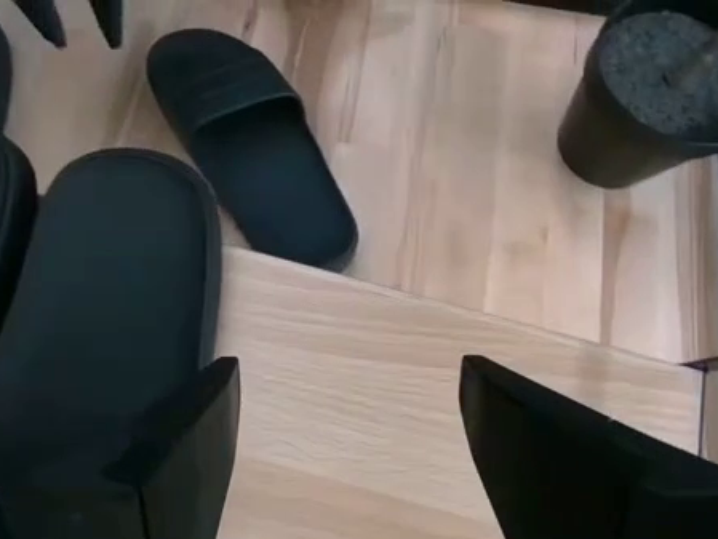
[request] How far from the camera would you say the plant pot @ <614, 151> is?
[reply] about 366 mm
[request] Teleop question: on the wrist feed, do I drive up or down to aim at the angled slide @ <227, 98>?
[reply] up
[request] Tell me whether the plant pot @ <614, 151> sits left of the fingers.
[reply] no
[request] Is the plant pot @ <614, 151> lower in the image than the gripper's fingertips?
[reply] no
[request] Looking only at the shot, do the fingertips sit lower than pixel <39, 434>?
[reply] no
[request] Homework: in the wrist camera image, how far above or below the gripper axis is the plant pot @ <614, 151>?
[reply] 18 mm up
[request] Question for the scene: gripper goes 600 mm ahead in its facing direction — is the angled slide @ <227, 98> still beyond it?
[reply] no
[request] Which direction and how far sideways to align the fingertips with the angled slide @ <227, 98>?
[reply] 68 mm left
